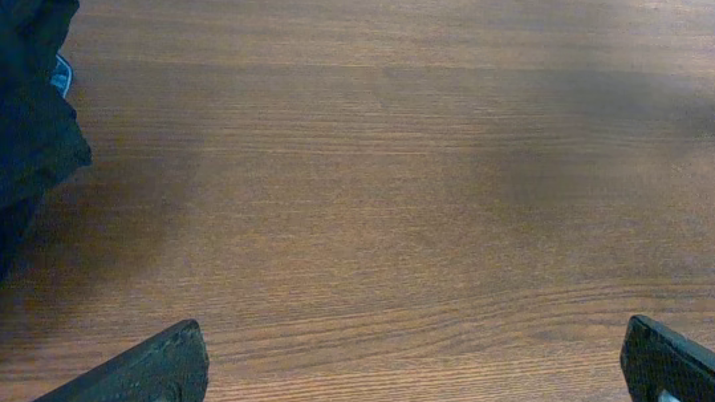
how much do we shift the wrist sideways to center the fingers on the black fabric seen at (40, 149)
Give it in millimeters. About 228 mm to the left.
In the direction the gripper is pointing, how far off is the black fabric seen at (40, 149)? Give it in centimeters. About 17.0 cm along the axis.
